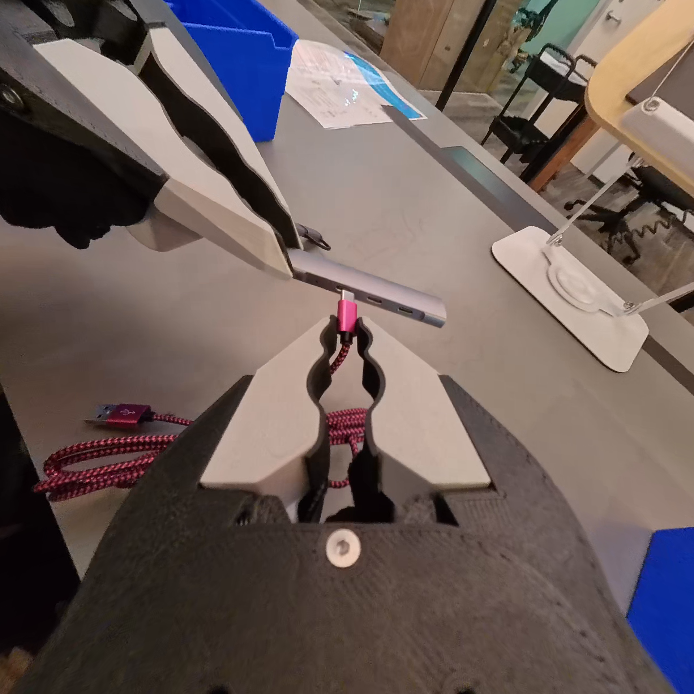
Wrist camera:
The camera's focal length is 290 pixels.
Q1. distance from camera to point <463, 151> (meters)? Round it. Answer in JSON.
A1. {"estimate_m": 0.55}

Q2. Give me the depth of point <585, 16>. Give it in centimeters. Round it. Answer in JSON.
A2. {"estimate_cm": 281}

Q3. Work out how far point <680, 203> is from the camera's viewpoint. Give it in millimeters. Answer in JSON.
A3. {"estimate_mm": 1758}

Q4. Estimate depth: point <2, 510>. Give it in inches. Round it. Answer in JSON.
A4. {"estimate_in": 8}

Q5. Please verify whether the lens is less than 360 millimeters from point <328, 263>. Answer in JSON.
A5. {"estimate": true}

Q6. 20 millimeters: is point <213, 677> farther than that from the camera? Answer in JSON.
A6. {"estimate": true}

